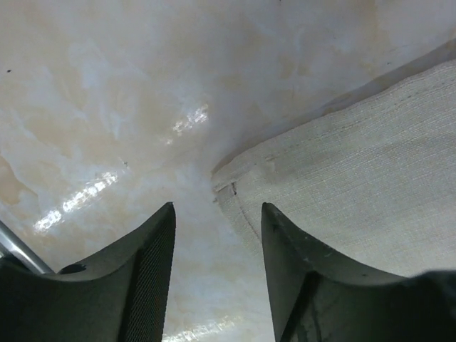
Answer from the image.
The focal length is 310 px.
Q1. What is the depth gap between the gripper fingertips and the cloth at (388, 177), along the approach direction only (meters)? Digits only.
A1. 0.016

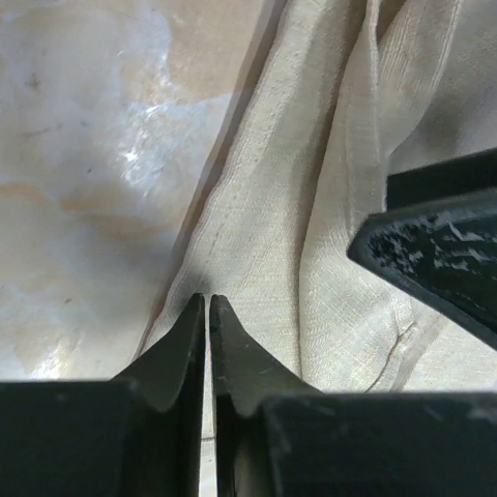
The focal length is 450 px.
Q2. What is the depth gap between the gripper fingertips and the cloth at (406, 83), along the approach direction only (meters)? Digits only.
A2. 0.052

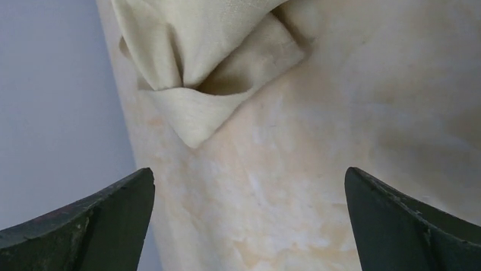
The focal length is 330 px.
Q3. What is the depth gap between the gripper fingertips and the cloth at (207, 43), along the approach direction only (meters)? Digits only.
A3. 0.089

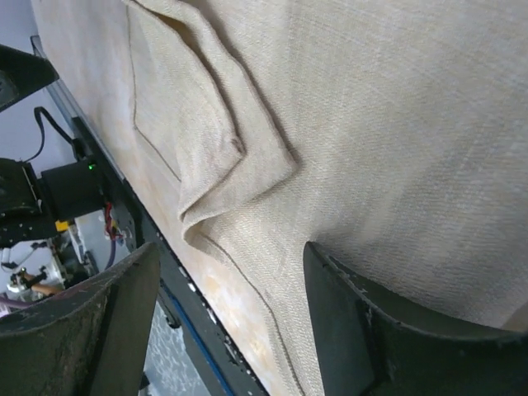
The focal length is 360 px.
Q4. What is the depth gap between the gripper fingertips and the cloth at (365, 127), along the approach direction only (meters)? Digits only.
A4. 0.006

